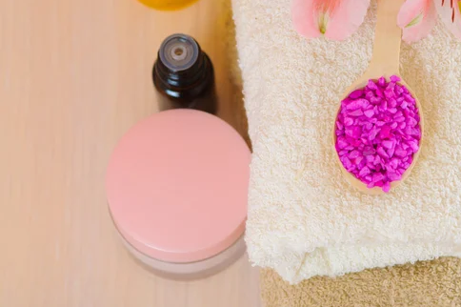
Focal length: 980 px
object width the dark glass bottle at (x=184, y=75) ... 2.9 centimetres
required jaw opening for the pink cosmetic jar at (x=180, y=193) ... 6.6 centimetres
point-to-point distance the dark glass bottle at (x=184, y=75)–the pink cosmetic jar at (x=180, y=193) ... 5.5 centimetres
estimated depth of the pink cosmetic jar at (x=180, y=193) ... 46.3 centimetres
